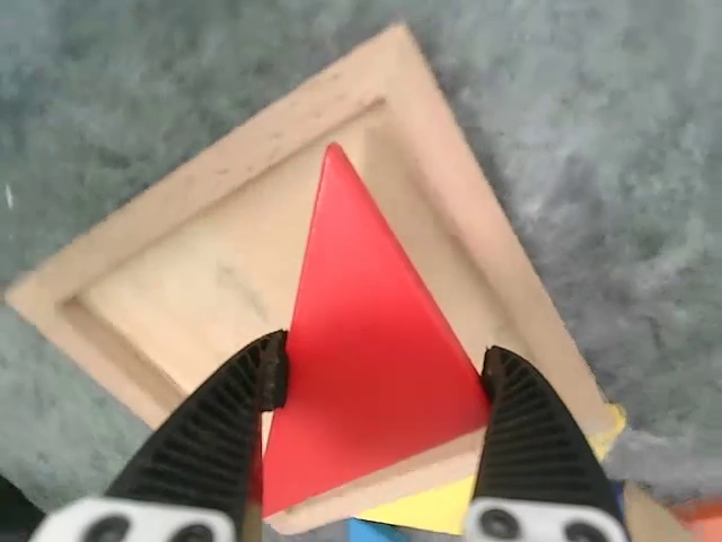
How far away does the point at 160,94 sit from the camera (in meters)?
0.121

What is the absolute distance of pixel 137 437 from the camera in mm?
184

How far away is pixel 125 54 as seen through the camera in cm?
11.7

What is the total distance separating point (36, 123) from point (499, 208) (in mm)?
116

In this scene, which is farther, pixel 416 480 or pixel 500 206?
pixel 416 480

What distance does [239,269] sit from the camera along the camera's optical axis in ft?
0.476

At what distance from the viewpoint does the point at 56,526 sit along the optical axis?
7.1 cm

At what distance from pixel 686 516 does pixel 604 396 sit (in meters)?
0.069

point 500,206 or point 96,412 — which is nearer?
point 500,206

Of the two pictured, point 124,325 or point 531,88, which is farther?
point 124,325

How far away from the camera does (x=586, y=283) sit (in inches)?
5.48

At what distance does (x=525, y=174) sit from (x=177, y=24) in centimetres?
8.6

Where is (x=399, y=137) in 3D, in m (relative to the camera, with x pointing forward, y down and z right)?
(0.120, -0.030, 0.011)

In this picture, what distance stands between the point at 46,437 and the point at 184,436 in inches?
5.22

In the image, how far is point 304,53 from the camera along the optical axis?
4.54 inches

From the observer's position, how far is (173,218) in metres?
0.134

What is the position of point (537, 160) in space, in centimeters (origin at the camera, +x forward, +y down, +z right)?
(12.2, -2.5, 4.3)
